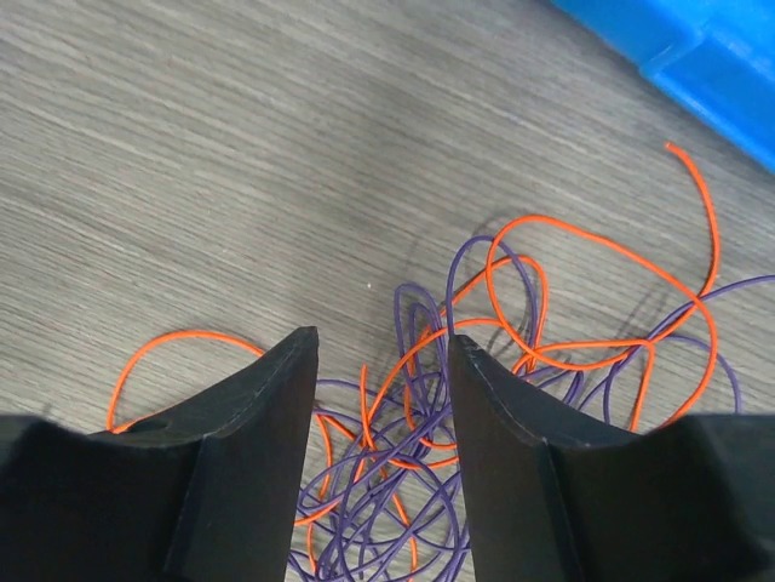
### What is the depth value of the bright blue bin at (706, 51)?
128 millimetres.

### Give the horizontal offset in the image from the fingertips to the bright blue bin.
Right: 89 millimetres.

